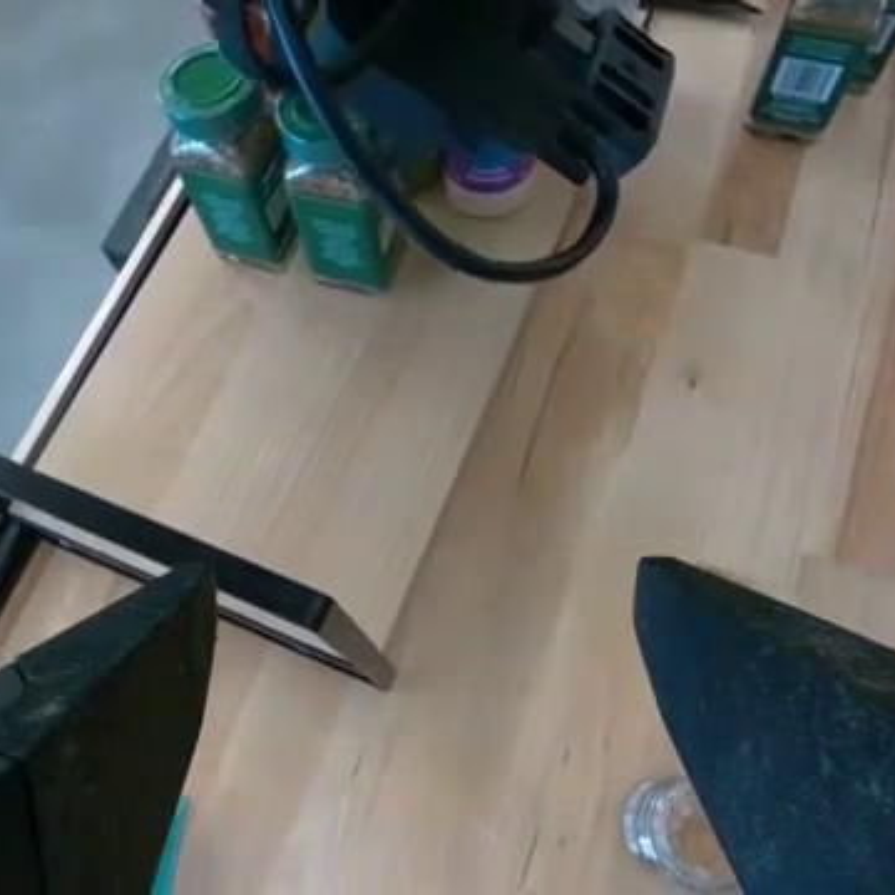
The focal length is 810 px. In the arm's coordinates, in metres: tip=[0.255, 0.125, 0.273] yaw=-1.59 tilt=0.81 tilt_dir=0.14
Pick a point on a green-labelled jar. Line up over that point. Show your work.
Green-labelled jar: pixel (215, 100)
Spot straight below the gripper: (473, 764)
Error right in the picture ~ -0.085 m
Error up in the picture ~ 0.246 m
Picture right, in the arm's axes = (cos(yaw), sin(yaw)) = (cos(-1.59), sin(-1.59)) = (-0.019, -1.000)
Picture up, in the arm's axes = (-sin(yaw), cos(yaw)) = (1.000, -0.019)
Move = error right * picture right + error up * picture up = -0.085 * (-0.019, -1.000) + 0.246 * (1.000, -0.019) = (0.248, 0.080) m
Target = tip + move = (0.255, 0.125) + (0.248, 0.080) = (0.503, 0.205) m
Distance to move = sqrt(0.248**2 + 0.080**2) = 0.261 m
Already lined up (within 0.02 m)? 0.261 >= 0.02, so no
